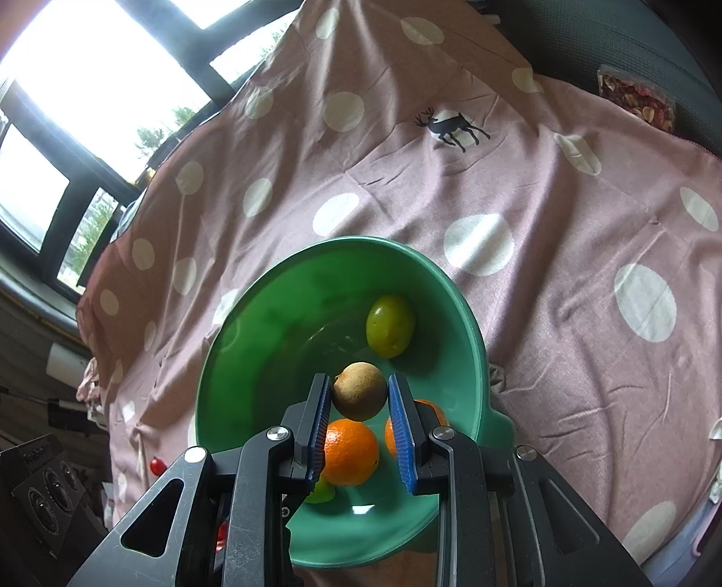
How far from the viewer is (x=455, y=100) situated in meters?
0.290

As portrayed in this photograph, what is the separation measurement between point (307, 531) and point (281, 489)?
0.119 metres

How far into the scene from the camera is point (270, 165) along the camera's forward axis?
1.335 feet

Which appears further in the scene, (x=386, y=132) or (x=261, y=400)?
(x=386, y=132)

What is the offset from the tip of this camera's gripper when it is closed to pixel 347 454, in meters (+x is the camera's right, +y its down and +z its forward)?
(-0.009, 0.052, 0.026)

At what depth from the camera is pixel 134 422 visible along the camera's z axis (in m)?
0.385

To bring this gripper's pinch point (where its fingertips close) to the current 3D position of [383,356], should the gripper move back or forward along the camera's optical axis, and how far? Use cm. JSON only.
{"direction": "forward", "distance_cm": 7.4}

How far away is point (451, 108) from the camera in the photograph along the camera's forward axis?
0.970 ft

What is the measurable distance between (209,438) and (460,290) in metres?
0.228

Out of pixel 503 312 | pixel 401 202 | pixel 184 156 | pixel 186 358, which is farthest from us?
pixel 184 156

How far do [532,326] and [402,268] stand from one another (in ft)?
0.339

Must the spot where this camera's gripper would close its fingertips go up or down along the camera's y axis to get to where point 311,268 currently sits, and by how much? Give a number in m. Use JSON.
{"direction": "up", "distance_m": 0.068}

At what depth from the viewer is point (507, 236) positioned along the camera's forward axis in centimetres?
21.1

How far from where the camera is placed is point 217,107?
2.624 feet

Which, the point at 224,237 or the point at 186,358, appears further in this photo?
the point at 224,237

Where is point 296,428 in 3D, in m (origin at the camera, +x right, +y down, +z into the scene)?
(-0.021, 0.039, 0.085)

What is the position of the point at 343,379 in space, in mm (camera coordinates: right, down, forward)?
(-8, 31, 123)

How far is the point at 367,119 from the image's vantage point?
342mm

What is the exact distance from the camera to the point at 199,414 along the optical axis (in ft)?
0.591

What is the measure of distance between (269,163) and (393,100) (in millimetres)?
228

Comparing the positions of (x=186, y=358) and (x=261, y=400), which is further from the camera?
(x=186, y=358)

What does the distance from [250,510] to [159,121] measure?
1.391m

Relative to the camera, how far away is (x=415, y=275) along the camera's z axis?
0.162 m

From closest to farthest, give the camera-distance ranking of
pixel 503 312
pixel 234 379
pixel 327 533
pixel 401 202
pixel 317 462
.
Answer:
pixel 317 462 < pixel 327 533 < pixel 503 312 < pixel 234 379 < pixel 401 202

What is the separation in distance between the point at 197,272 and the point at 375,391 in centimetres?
44.4

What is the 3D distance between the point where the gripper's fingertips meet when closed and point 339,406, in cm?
1.6

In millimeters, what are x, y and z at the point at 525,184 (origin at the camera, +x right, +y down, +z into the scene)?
(171, -129, 229)
